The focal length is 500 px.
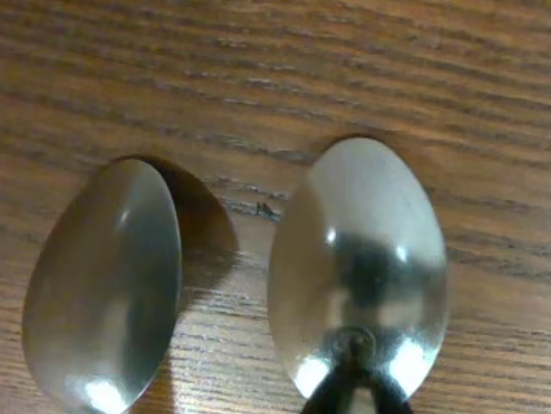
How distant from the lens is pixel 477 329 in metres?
0.082

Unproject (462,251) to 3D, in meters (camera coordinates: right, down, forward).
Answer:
(0.030, 0.007, 0.078)

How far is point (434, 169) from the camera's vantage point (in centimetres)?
7.5

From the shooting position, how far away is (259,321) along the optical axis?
0.308 feet

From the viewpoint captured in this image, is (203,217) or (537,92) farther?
(203,217)

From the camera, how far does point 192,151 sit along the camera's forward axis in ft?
0.282

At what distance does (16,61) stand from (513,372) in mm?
98

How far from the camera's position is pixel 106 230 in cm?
8.5

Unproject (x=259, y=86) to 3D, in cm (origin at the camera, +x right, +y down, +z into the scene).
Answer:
(-0.2, -1.8, 7.9)

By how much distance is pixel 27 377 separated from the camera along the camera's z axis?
115 mm

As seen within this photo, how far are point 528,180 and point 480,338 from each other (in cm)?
2.9

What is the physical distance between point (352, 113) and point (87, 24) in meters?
0.043

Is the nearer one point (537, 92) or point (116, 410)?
point (537, 92)

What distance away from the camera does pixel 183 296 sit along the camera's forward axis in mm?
97

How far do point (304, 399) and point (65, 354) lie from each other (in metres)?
0.043

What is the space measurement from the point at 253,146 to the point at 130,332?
0.116ft

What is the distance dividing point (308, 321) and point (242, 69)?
41 millimetres

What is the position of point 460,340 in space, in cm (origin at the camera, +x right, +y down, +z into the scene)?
(3.2, 2.3, 8.3)

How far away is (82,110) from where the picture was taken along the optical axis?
0.292 feet

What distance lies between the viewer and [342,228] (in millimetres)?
78
